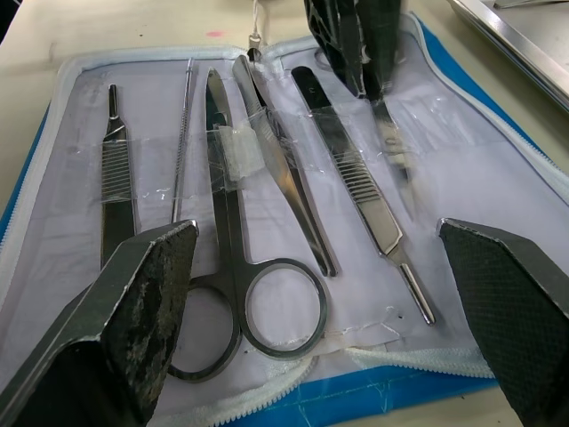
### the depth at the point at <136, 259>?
67 mm

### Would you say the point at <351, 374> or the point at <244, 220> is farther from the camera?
the point at <244, 220>

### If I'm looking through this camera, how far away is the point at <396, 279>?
99 mm

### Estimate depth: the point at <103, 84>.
159 mm

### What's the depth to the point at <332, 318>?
94 mm

